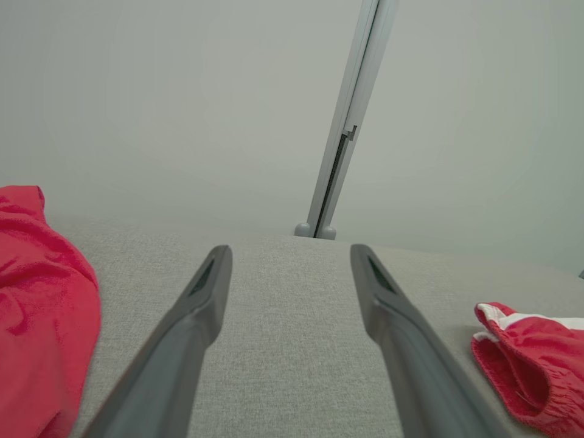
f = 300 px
1. Checking: how far is pixel (x=556, y=361) from my camera right now?
A) 23 mm
B) 49 mm
C) 106 mm
D) 227 mm
D)
2. how far apart pixel (x=281, y=101) and pixel (x=325, y=389)
A) 1360 mm
B) 566 mm
C) 877 mm
D) 365 mm
B)
3. Please tell me the depth of pixel (x=530, y=106) as seen from the camera.
A) 2348 mm
B) 700 mm
C) 4299 mm
D) 1282 mm
B)
4. Estimate the distance from the camera to pixel (x=406, y=103).
A) 972 mm
B) 1417 mm
C) 666 mm
D) 2068 mm
C)
5. How far is pixel (x=406, y=103) from pixel (x=556, y=361)?
A) 1962 mm
B) 1065 mm
C) 578 mm
D) 314 mm
C)
6. Who's farther from the camera here, pixel (x=274, y=179) or pixel (x=325, y=389)?
A) pixel (x=325, y=389)
B) pixel (x=274, y=179)
B)
